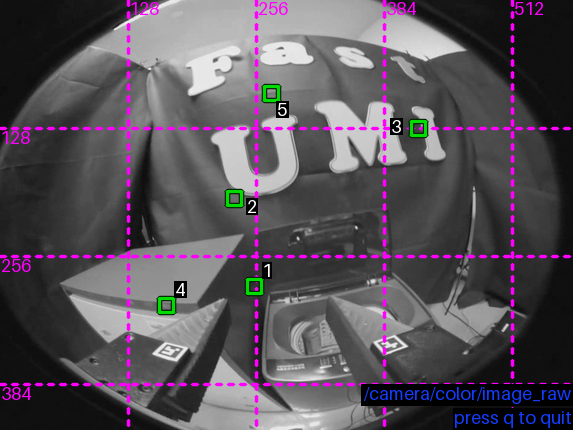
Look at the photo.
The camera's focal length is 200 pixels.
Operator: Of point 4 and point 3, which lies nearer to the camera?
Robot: point 4
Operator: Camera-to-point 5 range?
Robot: roughly 592mm
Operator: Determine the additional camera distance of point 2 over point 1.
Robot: roughly 214mm
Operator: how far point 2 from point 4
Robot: roughly 552mm
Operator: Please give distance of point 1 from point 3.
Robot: roughly 919mm
